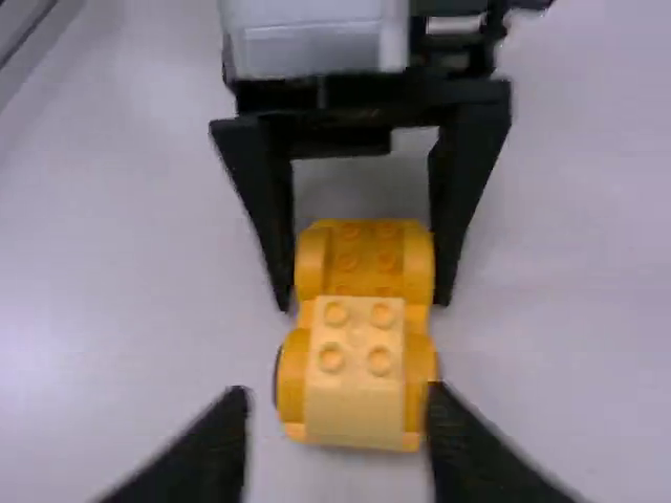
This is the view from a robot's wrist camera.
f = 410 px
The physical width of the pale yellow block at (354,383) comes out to 30 millimetres.
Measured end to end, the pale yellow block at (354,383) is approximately 48 millimetres.
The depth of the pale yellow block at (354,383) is 128 millimetres.
